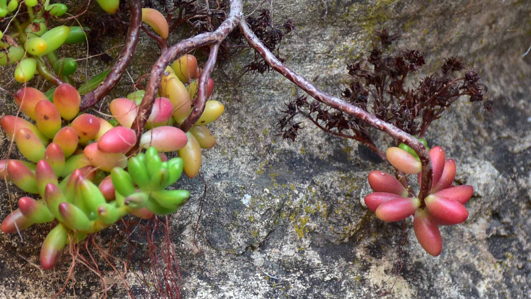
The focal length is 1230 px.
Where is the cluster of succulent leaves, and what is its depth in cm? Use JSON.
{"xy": [102, 157], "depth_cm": 41.6}
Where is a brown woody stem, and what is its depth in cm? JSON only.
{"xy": [253, 40], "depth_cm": 45.4}
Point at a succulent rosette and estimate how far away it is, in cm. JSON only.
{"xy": [422, 200], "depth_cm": 44.8}
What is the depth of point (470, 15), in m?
0.55
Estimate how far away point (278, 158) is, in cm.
51.2
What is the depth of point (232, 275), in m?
0.49
